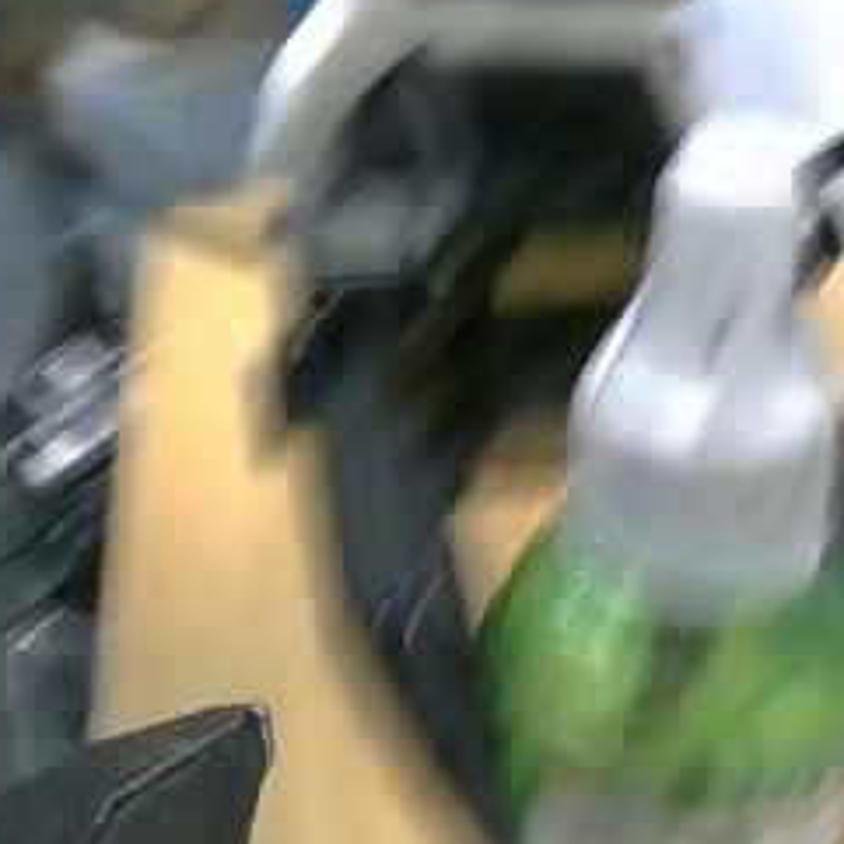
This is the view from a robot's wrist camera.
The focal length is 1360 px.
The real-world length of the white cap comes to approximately five centimetres.
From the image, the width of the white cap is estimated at two centimetres.
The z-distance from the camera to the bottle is fourteen centimetres.
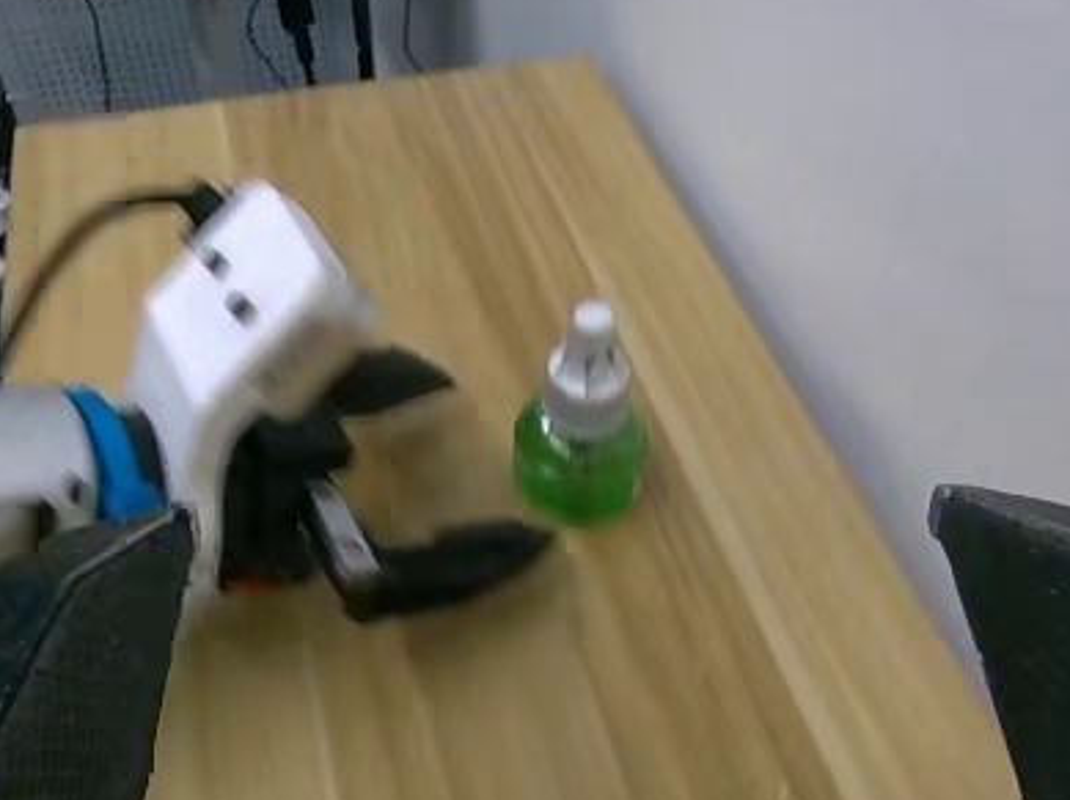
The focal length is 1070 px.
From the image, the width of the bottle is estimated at four centimetres.
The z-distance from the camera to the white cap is thirty-four centimetres.
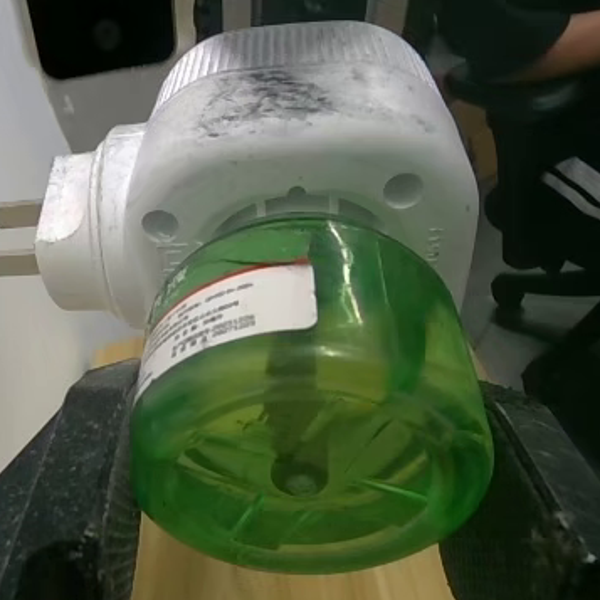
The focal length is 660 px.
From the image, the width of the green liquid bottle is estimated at four centimetres.
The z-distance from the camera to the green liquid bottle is seven centimetres.
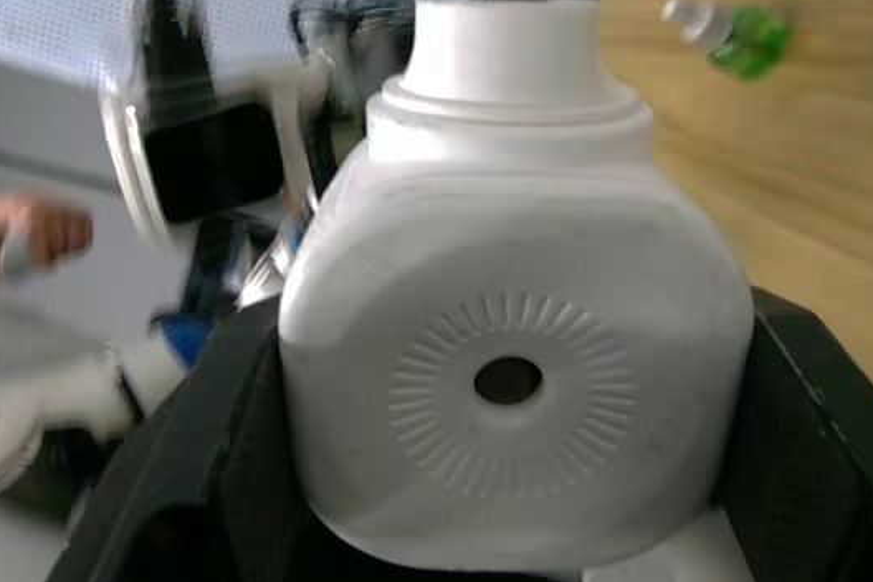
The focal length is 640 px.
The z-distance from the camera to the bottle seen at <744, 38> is forty-two centimetres.
